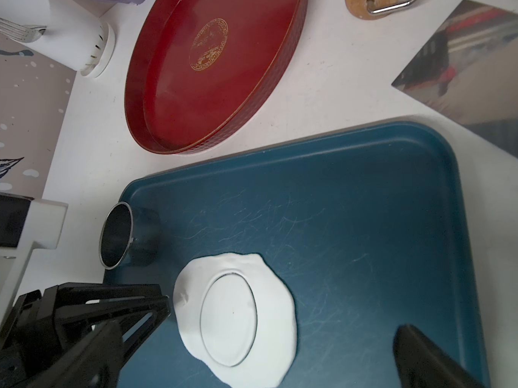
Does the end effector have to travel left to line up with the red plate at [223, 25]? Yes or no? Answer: yes
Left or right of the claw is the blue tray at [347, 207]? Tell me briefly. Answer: Right, no doubt.
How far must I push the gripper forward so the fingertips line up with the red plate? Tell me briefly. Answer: Still 12.7 inches.
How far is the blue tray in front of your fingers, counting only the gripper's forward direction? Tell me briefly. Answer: The blue tray is 4.1 inches ahead.
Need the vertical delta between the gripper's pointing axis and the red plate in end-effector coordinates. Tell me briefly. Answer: Approximately 4.8 inches up.
